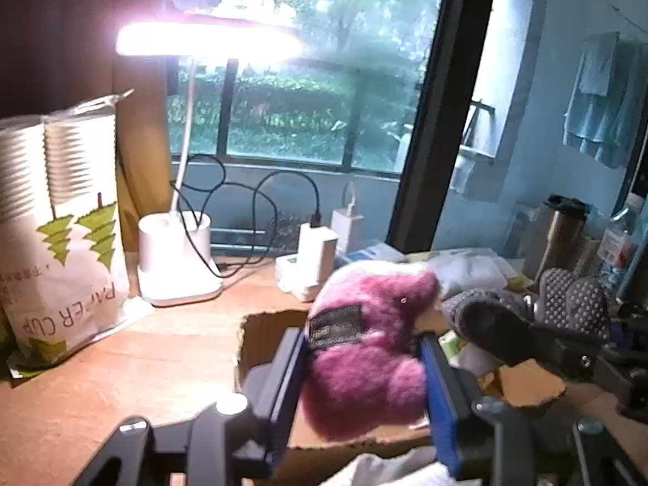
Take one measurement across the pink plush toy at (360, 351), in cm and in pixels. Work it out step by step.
Physical size ≈ 3.6 cm
Edges: (310, 347), (416, 356)
Size in pixels = √((416 − 310)² + (356 − 347)²) = 106 px
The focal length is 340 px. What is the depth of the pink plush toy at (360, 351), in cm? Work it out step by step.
Depth = focal length × physical size ÷ size in pixels = 340 × 3.6 ÷ 106 = 11.5 cm
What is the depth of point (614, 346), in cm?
11.8
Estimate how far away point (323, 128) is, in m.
0.554
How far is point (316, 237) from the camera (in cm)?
39.8
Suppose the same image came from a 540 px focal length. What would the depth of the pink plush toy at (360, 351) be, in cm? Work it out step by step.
Depth = focal length × physical size ÷ size in pixels = 540 × 3.6 ÷ 106 = 18.3 cm
